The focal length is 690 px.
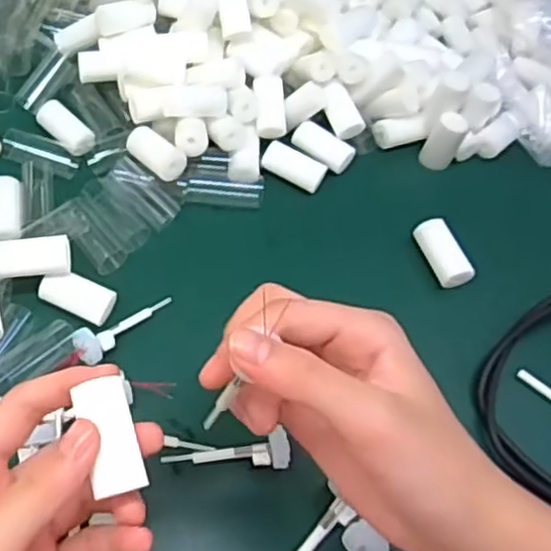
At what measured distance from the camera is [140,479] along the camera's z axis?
25.1cm

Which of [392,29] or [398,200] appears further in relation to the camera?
[392,29]

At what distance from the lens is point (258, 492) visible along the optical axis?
1.173 feet

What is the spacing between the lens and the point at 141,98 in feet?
1.436

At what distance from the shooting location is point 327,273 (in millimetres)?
448

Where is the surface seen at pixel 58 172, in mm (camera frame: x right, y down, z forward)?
(-141, -67, 432)

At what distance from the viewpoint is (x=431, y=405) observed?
0.275 metres

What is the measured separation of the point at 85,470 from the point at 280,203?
26.3cm

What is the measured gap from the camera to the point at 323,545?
1.149ft

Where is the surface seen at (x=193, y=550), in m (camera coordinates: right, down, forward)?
(-0.041, 0.130, 0.339)

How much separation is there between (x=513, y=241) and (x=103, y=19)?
32.1 centimetres

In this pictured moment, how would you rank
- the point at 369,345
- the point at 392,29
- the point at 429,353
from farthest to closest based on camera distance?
the point at 392,29
the point at 429,353
the point at 369,345

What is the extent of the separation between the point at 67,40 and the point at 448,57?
288mm

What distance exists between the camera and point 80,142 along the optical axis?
1.453ft

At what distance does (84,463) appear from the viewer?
237mm

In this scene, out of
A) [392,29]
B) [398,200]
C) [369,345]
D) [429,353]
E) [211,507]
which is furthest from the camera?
[392,29]

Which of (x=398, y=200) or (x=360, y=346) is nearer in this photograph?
(x=360, y=346)

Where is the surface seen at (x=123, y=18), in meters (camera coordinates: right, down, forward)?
(-0.106, -0.180, 0.463)

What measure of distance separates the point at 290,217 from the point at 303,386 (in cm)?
22.8

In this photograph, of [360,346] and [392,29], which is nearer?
[360,346]

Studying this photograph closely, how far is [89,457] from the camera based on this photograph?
0.782 feet

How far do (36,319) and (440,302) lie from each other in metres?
0.245

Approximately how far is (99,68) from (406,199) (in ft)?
0.750
